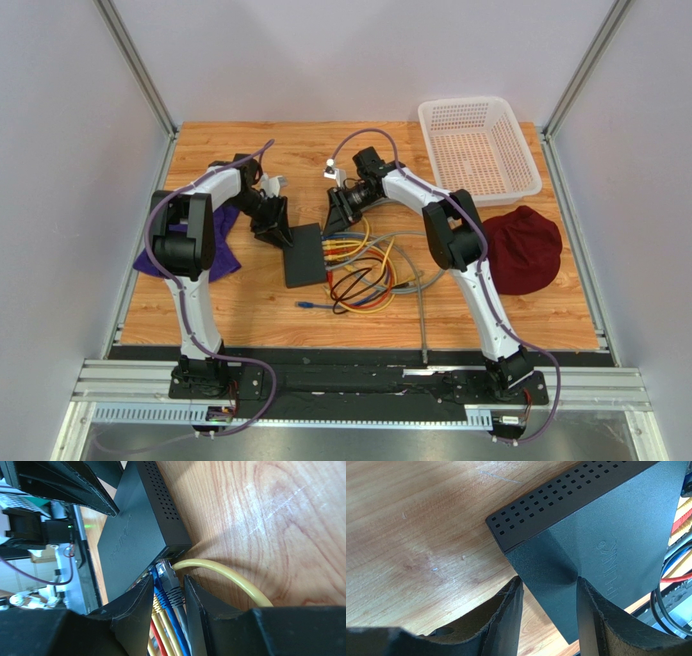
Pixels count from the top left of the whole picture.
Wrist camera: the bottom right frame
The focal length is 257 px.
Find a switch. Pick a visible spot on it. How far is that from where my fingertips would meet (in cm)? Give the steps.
Where the fingertips would meet: pixel (549, 583), depth ≈ 14.9 cm
Switch: pixel (615, 518), depth ≈ 13.0 cm
Ahead = object depth - fingertip depth = 13.0 - 14.9 = -1.9 cm
Right of the fingertips ≈ 3.3 cm
Down from the fingertips ≈ -3.5 cm
Total distance = √(ahead² + right² + down²) = √((-1.9)² + 3.3² + (-3.5)²) = 5.2 cm
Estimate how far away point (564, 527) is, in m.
0.115
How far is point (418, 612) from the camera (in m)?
0.135
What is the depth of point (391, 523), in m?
0.097
